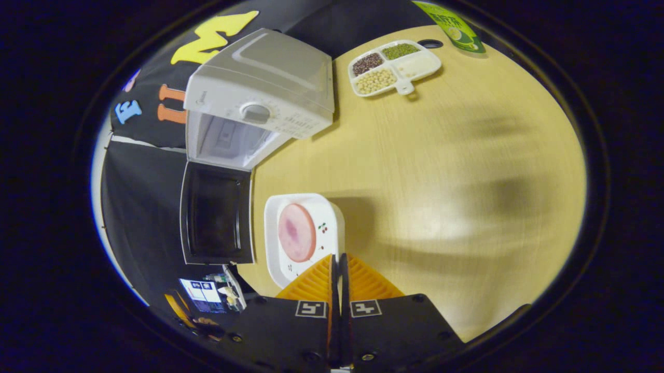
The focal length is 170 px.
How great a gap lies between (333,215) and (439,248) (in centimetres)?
11.3

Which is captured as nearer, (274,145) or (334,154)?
(334,154)

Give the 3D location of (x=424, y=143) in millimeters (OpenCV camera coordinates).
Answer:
(99, -58, 155)

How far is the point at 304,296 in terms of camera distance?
78 mm

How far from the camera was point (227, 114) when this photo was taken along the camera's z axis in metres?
0.164

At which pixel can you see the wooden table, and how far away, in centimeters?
(441, 171), 14.1 centimeters

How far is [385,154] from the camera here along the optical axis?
0.191m

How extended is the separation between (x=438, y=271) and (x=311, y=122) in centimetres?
27.6

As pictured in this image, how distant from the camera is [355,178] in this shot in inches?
8.65

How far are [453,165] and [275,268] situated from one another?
0.267 m

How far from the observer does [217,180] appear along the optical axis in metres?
0.438

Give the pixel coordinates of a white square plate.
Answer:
(323, 215)

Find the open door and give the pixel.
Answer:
(217, 213)

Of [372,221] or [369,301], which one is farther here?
[372,221]

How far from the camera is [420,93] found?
15.6cm

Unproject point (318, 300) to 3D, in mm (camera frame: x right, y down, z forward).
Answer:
(-9, 72, 75)

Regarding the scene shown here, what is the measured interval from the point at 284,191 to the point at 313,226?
0.206m

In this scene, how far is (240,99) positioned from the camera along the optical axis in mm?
145

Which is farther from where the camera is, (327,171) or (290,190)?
(290,190)

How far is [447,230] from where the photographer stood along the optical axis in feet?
0.422
